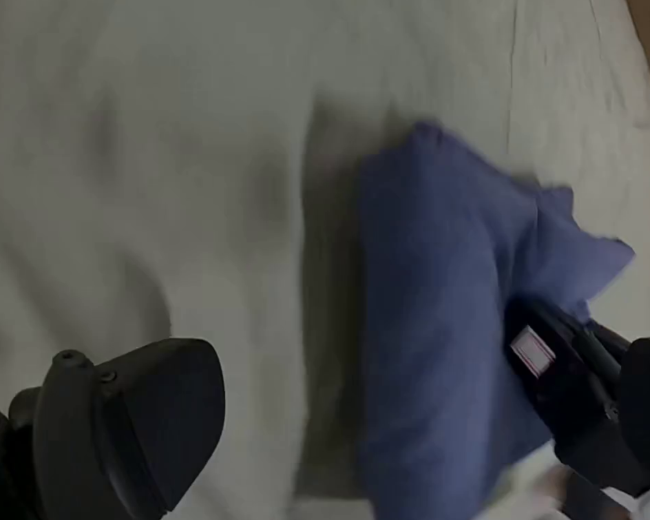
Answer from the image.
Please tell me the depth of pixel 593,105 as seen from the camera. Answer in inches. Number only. 12.5
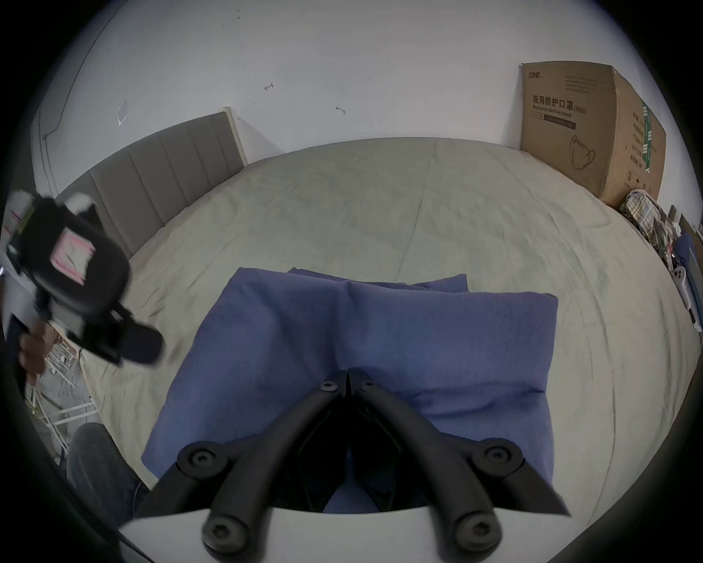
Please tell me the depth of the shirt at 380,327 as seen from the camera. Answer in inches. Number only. 4.5
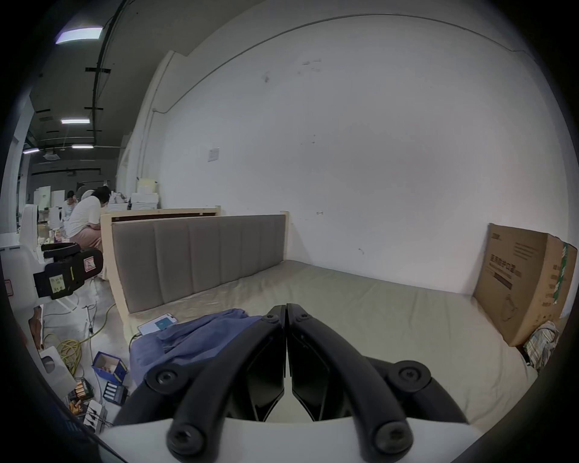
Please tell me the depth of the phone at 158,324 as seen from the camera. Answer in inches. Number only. 17.2
